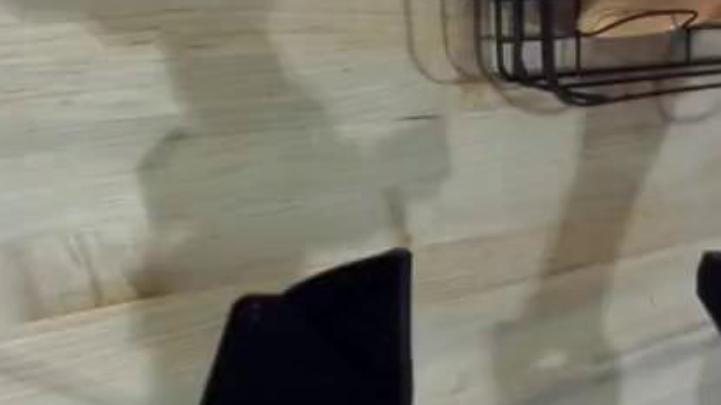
Checking the spot at pixel (269,51) against the spot at pixel (486,321), the farther from the camera turns out to be the spot at pixel (486,321).
Given the spot at pixel (411,218) and the spot at pixel (193,125), the farther one from the lens is the spot at pixel (411,218).
In this image, the depth of the spot at pixel (586,160) is roughly 51.1 centimeters.
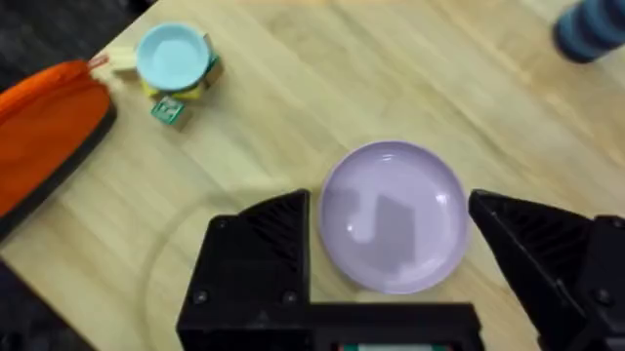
In this image, the depth of the spot at pixel (552,51) is roughly 48.7 centimeters.
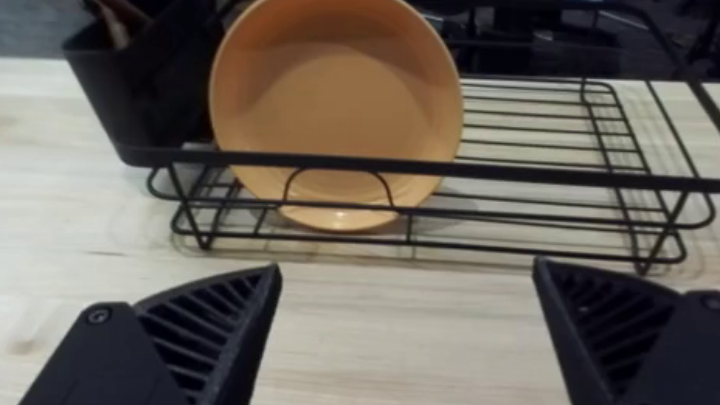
In this image, the depth of the spot at pixel (39,280) is roughly 41.6 centimeters.
